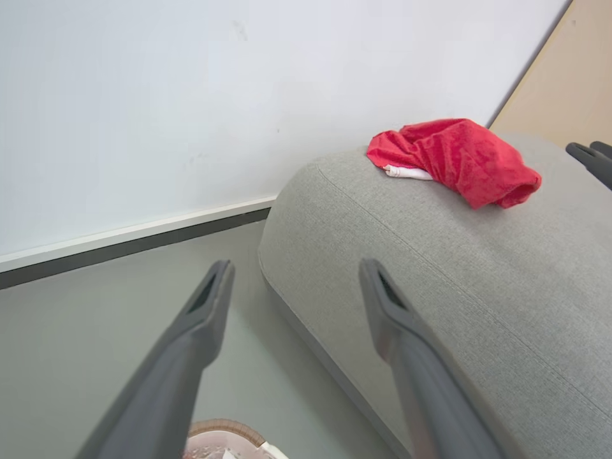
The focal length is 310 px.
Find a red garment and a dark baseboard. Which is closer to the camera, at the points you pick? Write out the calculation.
Red garment: pixel (450, 147), depth ≈ 42.1 cm
Dark baseboard: pixel (87, 260), depth ≈ 59.9 cm
Depths: 42.1 < 59.9
Answer: red garment
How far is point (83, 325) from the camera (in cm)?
52.2
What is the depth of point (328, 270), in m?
0.441
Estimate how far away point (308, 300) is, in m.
0.488
